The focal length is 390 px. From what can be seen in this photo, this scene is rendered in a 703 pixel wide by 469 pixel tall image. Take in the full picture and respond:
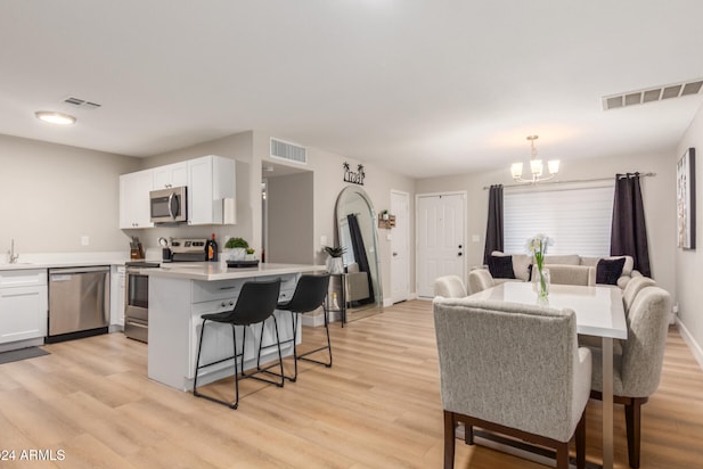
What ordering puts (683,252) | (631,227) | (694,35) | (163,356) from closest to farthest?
(694,35) < (163,356) < (683,252) < (631,227)

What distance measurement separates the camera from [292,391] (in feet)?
9.65

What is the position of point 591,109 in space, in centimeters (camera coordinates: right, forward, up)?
(227, 371, 118)

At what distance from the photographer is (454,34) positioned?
239 cm

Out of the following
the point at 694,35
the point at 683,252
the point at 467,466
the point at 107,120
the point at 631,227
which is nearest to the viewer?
the point at 467,466

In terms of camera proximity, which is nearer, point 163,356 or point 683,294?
point 163,356

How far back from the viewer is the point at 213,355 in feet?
10.1

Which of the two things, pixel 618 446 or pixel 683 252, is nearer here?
pixel 618 446

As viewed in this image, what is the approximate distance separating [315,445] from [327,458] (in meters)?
0.14

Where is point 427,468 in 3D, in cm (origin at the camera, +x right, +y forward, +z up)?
(38, 196, -117)

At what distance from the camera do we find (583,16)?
2188 mm

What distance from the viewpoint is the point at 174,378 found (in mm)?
2995

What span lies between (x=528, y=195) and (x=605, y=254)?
1444mm

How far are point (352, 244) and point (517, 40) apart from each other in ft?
12.6

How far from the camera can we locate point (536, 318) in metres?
1.44

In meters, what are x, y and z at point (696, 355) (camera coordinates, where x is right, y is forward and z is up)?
(3.26, 3.73, -1.14)

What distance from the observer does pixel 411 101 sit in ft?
11.6

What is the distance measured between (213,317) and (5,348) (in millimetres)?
2917

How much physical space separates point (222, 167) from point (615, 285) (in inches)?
207

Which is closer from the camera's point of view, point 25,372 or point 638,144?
point 25,372

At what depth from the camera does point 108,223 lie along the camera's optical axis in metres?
5.44

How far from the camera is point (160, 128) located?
424cm

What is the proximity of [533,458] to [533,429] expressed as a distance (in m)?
0.66
